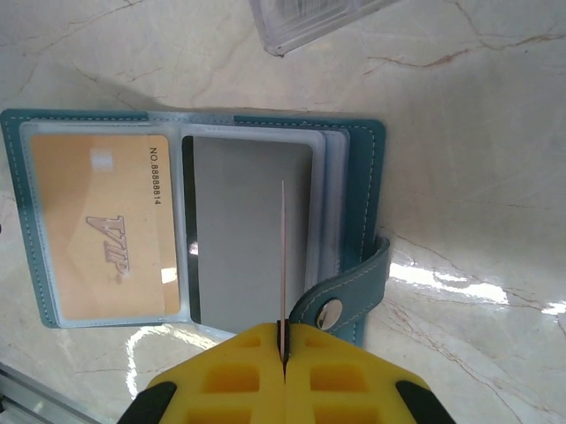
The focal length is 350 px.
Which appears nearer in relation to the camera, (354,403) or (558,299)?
(354,403)

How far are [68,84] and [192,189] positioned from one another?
0.091m

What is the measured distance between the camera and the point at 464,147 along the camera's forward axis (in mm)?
110

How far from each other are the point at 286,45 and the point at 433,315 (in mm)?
113

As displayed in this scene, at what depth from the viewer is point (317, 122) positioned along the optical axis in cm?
12.5

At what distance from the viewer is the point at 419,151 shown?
0.116 metres

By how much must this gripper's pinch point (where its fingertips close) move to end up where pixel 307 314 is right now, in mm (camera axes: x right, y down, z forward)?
(7, -6, 6)

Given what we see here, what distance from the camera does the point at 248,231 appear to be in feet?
0.454

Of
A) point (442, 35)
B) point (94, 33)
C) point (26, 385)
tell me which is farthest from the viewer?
point (26, 385)

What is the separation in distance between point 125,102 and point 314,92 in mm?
91

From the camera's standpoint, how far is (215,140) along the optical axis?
0.134 m

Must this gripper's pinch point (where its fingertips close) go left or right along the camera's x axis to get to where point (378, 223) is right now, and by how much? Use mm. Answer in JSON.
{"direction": "right", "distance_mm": 35}

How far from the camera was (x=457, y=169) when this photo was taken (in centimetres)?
11.3

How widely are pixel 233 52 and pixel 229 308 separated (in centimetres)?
10.6

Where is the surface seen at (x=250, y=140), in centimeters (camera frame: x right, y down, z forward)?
(-1.0, -2.7, 12.9)

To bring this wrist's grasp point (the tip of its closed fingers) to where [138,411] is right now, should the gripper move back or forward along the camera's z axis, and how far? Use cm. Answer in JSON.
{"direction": "back", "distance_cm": 3.7}

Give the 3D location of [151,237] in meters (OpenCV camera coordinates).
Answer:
(-0.057, 0.011, 0.156)

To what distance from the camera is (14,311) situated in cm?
25.5

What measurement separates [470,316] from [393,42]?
98 mm

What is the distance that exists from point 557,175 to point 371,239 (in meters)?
0.059

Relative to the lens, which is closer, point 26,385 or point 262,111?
point 262,111

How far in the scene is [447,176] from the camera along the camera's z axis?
4.50 inches

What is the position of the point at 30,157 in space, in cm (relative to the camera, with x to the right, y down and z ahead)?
(-10.1, -2.3, 14.0)

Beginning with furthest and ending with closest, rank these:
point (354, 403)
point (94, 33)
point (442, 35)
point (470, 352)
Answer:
point (94, 33), point (470, 352), point (442, 35), point (354, 403)

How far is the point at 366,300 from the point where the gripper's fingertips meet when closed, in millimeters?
42

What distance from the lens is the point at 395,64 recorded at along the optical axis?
0.111m
